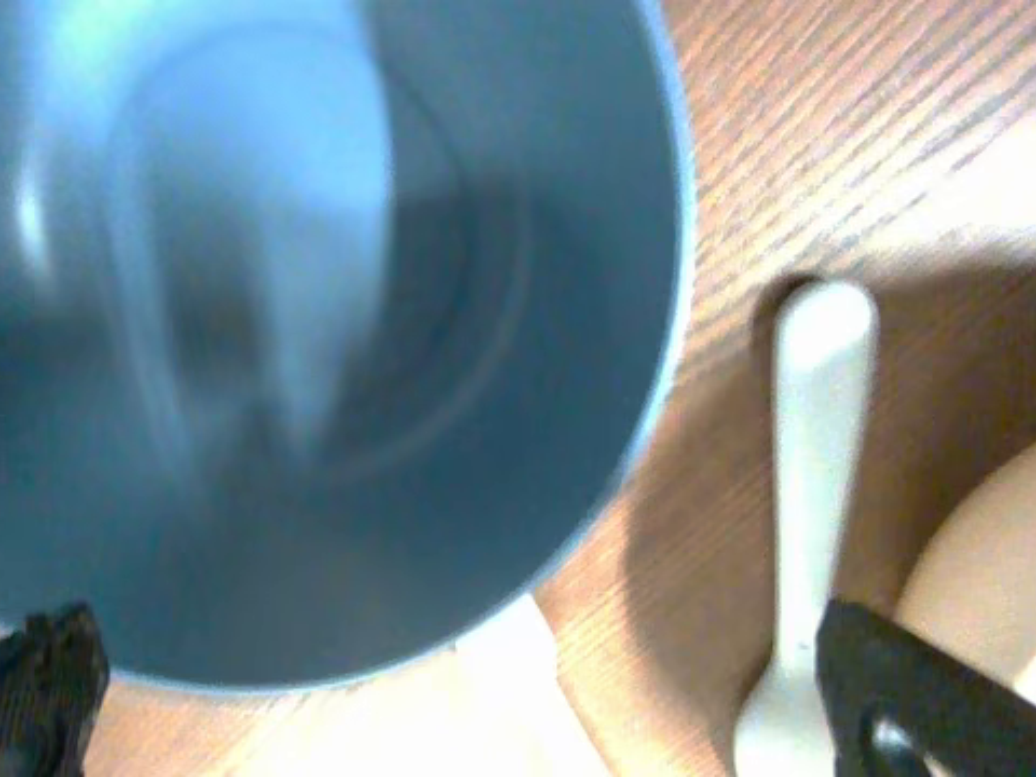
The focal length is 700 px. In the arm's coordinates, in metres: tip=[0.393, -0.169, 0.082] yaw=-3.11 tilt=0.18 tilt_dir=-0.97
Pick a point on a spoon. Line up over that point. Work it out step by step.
Spoon: pixel (825, 324)
Where the gripper would land: (470, 472)
Gap right in the picture ≈ 0.079 m
Gap up in the picture ≈ 0.031 m
Picture right, in the arm's axes = (cos(yaw), sin(yaw)) = (cos(-3.11), sin(-3.11)) = (-1.000, -0.032)
Picture up, in the arm's axes = (-sin(yaw), cos(yaw)) = (0.032, -1.000)
Move = gap right × picture right + gap up × picture up = 0.079 × (-1.000, -0.032) + 0.031 × (0.032, -1.000) = (-0.078, -0.034) m
Goal = tip + move = (0.393, -0.169) + (-0.078, -0.034) = (0.315, -0.203) m
Distance to move = √((-0.078)² + (-0.034)²) = 0.085 m
Lined up to begin with (within 0.02 m)? 0.085 ≥ 0.02, so no
